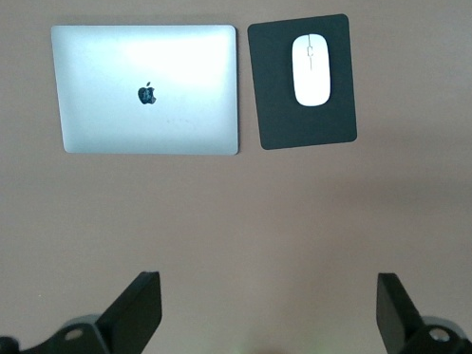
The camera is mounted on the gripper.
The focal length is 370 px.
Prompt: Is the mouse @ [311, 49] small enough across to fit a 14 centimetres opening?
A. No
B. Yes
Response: B

